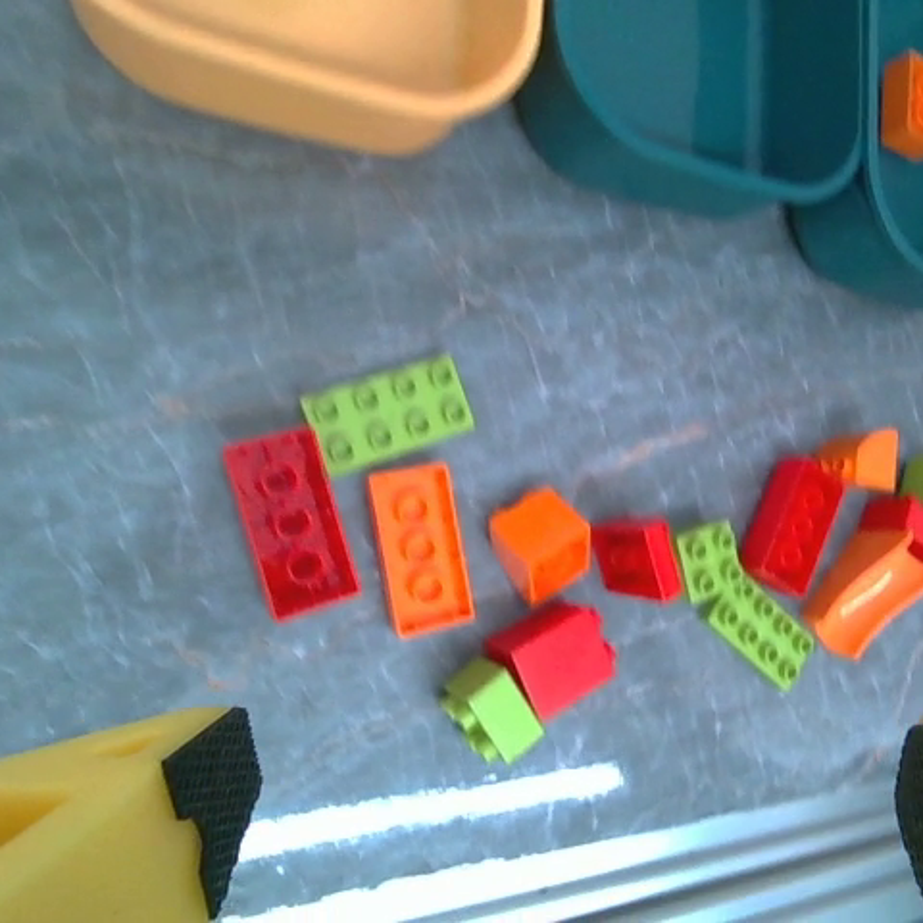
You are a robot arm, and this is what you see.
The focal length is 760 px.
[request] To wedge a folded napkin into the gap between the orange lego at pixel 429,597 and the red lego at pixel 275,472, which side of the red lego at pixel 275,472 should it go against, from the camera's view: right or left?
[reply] right
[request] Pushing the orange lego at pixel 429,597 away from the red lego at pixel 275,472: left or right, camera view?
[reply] right
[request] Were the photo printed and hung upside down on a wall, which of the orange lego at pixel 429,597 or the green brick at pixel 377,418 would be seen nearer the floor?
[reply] the green brick
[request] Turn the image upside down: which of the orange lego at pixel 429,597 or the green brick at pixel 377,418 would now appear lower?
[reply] the green brick
